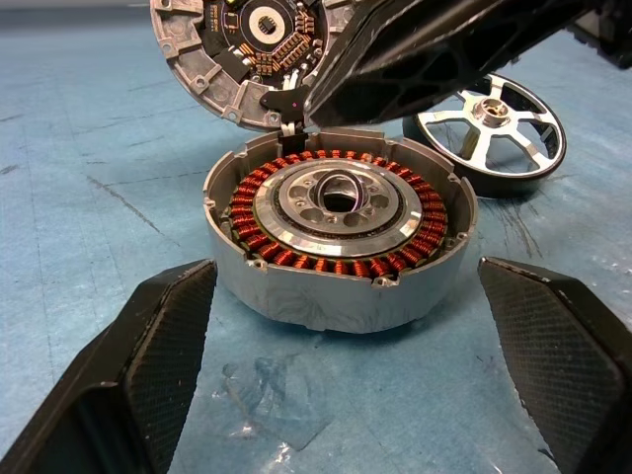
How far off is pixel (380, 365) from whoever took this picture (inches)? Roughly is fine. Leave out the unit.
5
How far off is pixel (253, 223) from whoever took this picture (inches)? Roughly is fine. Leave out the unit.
5
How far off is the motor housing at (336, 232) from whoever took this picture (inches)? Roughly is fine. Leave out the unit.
5
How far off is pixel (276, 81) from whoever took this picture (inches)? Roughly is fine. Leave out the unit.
7
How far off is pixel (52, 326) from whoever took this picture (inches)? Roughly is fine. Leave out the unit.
5
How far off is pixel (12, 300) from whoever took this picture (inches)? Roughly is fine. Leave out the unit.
5
